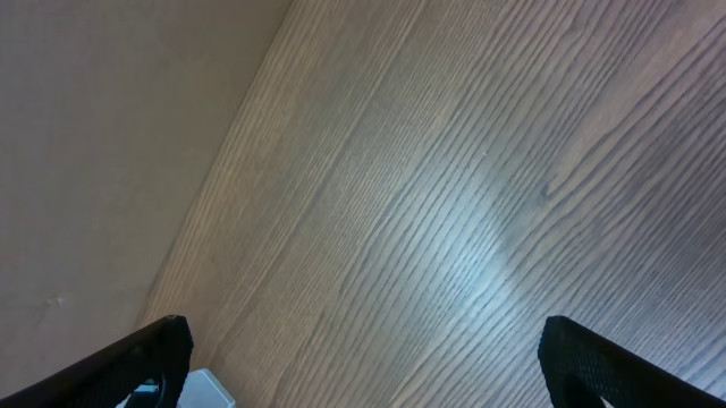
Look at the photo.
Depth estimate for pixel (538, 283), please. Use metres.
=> Its depth is about 0.338 m.
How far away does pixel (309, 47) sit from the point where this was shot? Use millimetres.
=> Estimated at 453 mm.
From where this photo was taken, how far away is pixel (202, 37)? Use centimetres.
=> The camera is 40.3 cm from pixel (202, 37).
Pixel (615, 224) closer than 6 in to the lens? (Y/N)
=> N
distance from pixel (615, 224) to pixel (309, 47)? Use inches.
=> Roughly 14.9 in.
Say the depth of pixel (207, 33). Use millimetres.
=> 405 mm.
